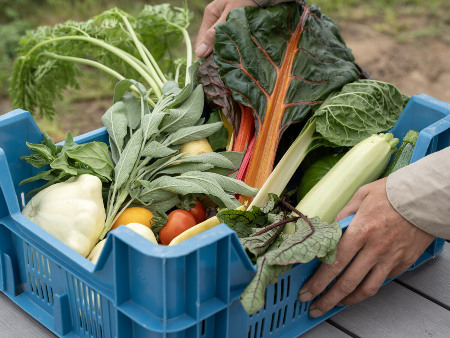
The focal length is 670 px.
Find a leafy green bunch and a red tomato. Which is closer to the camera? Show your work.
Leafy green bunch: pixel (101, 52), depth ≈ 128.4 cm
Red tomato: pixel (176, 225), depth ≈ 96.8 cm
Comparison: 96.8 < 128.4
Closer to the camera: red tomato
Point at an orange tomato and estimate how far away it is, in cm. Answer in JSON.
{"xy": [134, 217], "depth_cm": 97.4}
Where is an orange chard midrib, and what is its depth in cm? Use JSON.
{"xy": [272, 116], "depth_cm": 111.5}
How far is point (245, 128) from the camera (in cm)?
112.5
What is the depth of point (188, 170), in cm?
102.3
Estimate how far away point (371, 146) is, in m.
1.02
